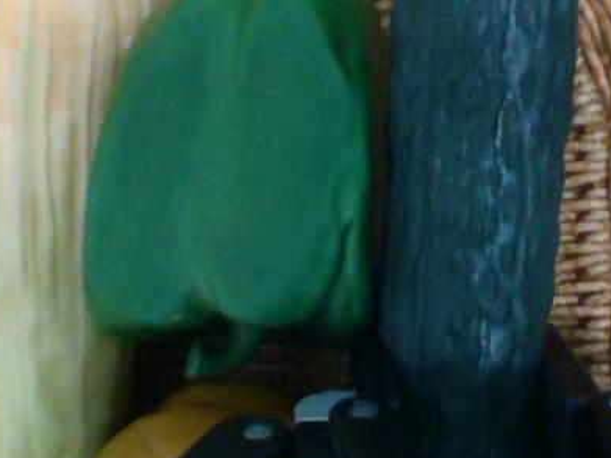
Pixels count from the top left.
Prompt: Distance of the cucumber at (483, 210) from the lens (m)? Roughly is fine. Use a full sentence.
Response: Seen from the camera, the cucumber at (483, 210) lies at a depth of 0.16 m.

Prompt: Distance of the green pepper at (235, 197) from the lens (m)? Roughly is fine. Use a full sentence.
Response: Seen from the camera, the green pepper at (235, 197) lies at a depth of 0.18 m.

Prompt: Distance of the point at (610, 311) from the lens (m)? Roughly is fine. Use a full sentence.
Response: Seen from the camera, the point at (610, 311) lies at a depth of 0.23 m.

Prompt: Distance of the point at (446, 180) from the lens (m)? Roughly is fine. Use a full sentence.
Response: Seen from the camera, the point at (446, 180) lies at a depth of 0.17 m.

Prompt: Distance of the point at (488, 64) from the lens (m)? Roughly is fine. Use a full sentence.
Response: Seen from the camera, the point at (488, 64) lies at a depth of 0.16 m.

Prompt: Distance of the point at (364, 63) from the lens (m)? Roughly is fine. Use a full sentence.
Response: Seen from the camera, the point at (364, 63) lies at a depth of 0.18 m.

